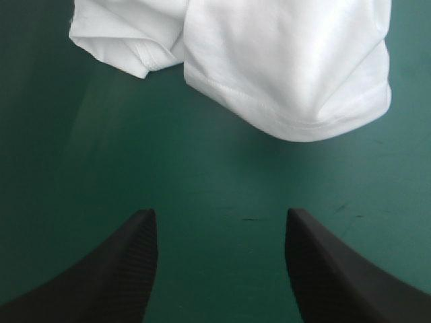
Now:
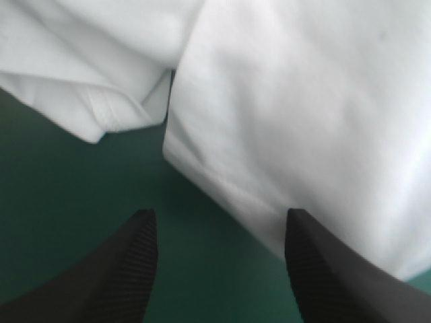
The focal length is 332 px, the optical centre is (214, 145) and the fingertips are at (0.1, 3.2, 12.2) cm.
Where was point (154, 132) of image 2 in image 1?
[177, 70]
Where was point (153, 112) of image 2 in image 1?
[178, 55]
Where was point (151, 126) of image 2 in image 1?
[177, 64]
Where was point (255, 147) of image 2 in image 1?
[235, 59]
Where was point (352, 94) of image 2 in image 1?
[280, 13]
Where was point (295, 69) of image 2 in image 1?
[251, 6]
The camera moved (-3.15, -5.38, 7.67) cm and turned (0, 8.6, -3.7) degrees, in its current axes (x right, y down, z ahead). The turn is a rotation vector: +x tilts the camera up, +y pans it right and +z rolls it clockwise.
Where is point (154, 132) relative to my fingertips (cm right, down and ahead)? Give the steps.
Match in image 1: (177, 70)
Lens distortion: small
Without the rotation = (177, 70) rotated by (0, -8.6, 3.7) degrees = (130, 64)
Disparity in y = 64 − 132 = -68 px
Pixels from centre = 64 − 145 = -81 px
Depth = (focal length × move down − pixels from centre × move ahead) / disparity = (332 × (-5.38) − (-81) × 7.67) / (-68) = (-1786.16 − (-621.27)) / (-68) = -1164.89 / (-68) = 17.1 cm
Right of the camera = (x − centre x) × depth / focal length = (154 − 214) × 17.1 / 332 = -3.1 cm
Down from the camera = (y − centre y) × depth / focal length = (132 − 145) × 17.1 / 332 = -0.7 cm
Offset = (right, down, depth) − fingertips = (-3.1, -0.7, 17.1) − (0.1, 3.2, 12.2) = (-3.2, -3.9, 4.9) cm
Is that point where the fingertips would close? no
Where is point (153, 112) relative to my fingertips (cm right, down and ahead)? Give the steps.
Match in image 1: (178, 55)
Lens distortion: small
Without the rotation = (178, 55) rotated by (0, -8.6, 3.7) degrees = (133, 49)
Disparity in y = 49 − 112 = -63 px
Pixels from centre = 49 − 145 = -96 px
Depth = (focal length × move down − pixels from centre × move ahead) / disparity = (332 × (-5.38) − (-96) × 7.67) / (-63) = (-1786.16 − (-736.32)) / (-63) = -1049.84 / (-63) = 16.7 cm
Right of the camera = (x − centre x) × depth / focal length = (153 − 214) × 16.7 / 332 = -3.1 cm
Down from the camera = (y − centre y) × depth / focal length = (112 − 145) × 16.7 / 332 = -1.7 cm
Offset = (right, down, depth) − fingertips = (-3.1, -1.7, 16.7) − (0.1, 3.2, 12.2) = (-3.2, -4.9, 4.5) cm
Is that point where the fingertips would close? no
